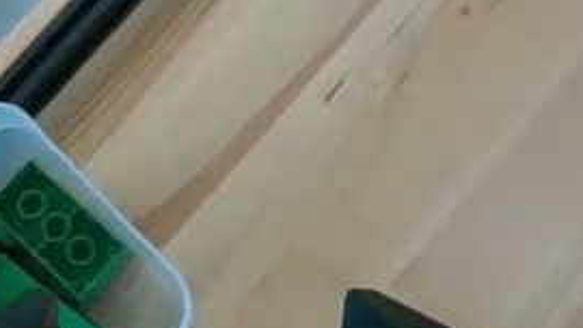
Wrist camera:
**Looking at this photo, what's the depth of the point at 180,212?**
In this image, the depth of the point at 180,212 is roughly 32.8 cm.

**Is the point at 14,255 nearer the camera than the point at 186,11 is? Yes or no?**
yes

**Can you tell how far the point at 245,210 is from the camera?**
The image puts the point at 245,210 at a depth of 32.9 cm.

